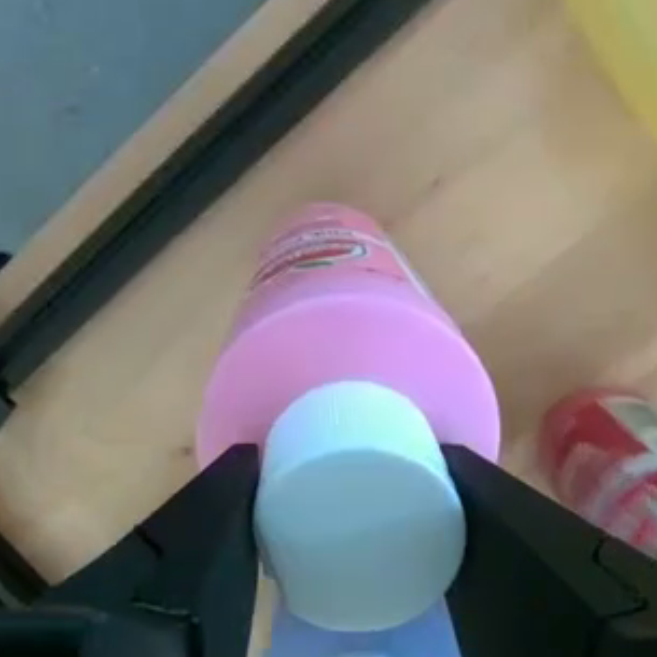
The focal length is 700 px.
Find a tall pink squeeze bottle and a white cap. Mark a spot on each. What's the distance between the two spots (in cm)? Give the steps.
Tall pink squeeze bottle: pixel (638, 477), depth ≈ 19.3 cm
White cap: pixel (360, 509), depth ≈ 8.5 cm
Offset across the image ≈ 9.2 cm
Depth offset = 19.3 - 8.5 = 10.8 cm
Straight-line distance = √(offset across the image² + depth offset²) = √(9.2² + 10.8²) = 14.2 cm
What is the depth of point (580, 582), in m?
0.065
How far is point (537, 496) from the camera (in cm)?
8.5
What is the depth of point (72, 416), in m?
0.296
